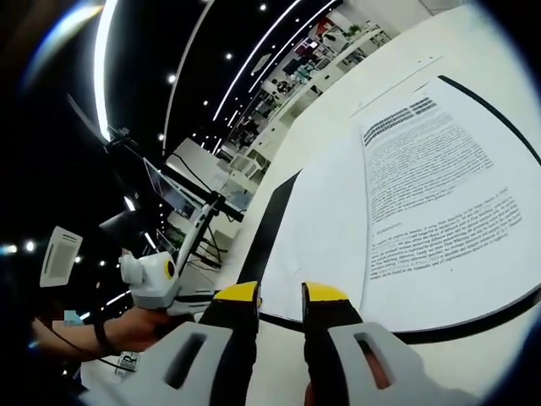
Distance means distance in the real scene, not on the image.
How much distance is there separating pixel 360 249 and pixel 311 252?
0.236ft

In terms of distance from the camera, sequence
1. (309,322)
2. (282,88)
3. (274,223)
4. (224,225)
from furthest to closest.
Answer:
(282,88), (224,225), (274,223), (309,322)

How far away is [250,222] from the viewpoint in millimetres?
521

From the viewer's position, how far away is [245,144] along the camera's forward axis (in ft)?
15.90

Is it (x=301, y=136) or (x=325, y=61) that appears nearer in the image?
(x=301, y=136)

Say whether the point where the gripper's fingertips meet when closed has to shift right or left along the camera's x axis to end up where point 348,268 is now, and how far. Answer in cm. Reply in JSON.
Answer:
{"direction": "right", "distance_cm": 6.0}

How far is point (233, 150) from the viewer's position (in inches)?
197.13

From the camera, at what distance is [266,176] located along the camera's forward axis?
69.0 cm

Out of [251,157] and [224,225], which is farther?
[251,157]

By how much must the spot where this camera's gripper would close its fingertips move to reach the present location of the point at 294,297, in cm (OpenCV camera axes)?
(1.5, 3.9, 5.6)

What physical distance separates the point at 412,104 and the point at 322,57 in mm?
4409

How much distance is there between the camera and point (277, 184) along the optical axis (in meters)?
0.51

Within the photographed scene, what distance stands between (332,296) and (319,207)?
173 millimetres

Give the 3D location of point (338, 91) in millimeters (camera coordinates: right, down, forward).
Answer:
(246, -463, 579)

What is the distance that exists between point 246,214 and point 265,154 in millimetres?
2413

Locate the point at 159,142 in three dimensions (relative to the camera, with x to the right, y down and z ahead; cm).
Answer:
(-282.7, -154.9, 340.7)

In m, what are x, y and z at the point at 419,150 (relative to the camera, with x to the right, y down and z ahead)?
(0.147, -0.059, 0.134)

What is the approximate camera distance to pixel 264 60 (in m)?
4.29

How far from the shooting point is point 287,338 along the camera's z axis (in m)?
0.15

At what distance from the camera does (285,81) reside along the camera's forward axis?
4.49 m

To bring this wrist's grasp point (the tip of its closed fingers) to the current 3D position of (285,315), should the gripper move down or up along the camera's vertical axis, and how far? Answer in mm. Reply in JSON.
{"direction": "down", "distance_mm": 59}

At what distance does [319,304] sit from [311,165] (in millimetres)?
325

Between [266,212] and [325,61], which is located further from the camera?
[325,61]

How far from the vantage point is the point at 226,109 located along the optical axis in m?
4.80

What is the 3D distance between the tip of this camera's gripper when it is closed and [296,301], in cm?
6.6

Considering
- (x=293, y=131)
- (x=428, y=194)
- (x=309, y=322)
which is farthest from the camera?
(x=293, y=131)

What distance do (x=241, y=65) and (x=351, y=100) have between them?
5.15 metres
